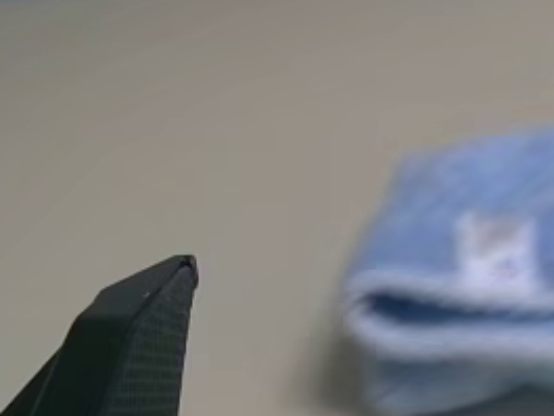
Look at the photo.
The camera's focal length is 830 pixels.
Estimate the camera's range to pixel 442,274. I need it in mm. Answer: About 218mm.
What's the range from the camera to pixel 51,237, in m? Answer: About 0.392m.
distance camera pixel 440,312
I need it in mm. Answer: About 222mm.
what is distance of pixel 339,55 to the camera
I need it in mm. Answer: About 534mm.
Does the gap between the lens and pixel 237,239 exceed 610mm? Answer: No.
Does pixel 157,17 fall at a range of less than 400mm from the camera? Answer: No.
